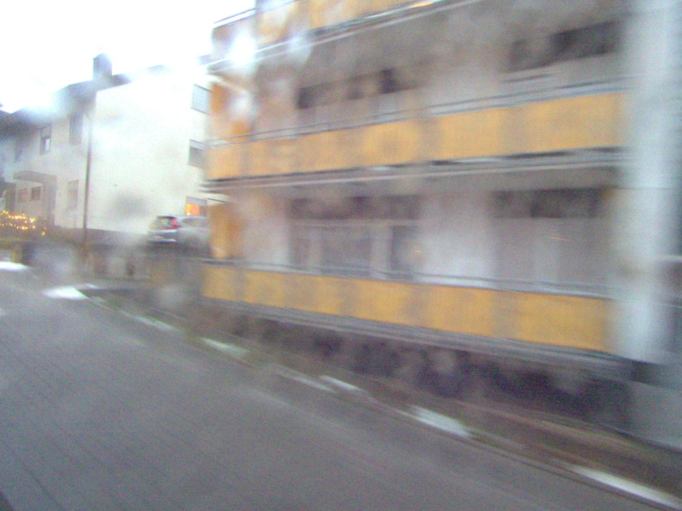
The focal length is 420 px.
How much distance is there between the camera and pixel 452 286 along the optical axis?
336 inches

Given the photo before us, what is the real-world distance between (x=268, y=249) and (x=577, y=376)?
25.6ft

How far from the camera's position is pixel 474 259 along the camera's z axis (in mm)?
8297

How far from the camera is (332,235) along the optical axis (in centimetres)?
1077

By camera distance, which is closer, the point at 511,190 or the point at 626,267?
the point at 626,267

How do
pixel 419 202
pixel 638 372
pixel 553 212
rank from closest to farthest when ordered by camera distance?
pixel 638 372, pixel 553 212, pixel 419 202

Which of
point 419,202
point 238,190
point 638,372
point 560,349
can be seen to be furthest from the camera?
point 238,190

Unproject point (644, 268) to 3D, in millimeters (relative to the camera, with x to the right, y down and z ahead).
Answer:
(5042, 214, 6693)

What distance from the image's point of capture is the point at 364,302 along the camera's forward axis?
7.91 m

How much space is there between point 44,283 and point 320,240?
596 centimetres

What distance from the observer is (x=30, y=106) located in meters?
20.9

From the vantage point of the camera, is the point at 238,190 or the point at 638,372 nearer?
the point at 638,372

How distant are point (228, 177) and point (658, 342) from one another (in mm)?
9131

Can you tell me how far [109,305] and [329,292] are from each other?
407 cm

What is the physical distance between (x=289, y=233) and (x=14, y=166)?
22250mm

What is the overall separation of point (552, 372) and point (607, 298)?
2.29 metres

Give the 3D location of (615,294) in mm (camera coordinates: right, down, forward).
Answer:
(4637, 635, 6823)

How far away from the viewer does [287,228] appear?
11143 mm

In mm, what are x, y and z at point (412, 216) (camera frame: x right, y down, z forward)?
(1573, -806, 9075)

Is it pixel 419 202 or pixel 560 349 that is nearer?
pixel 560 349

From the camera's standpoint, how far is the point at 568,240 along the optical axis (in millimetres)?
7435

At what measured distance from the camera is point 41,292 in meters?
8.24

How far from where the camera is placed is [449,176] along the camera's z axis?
7.26 m
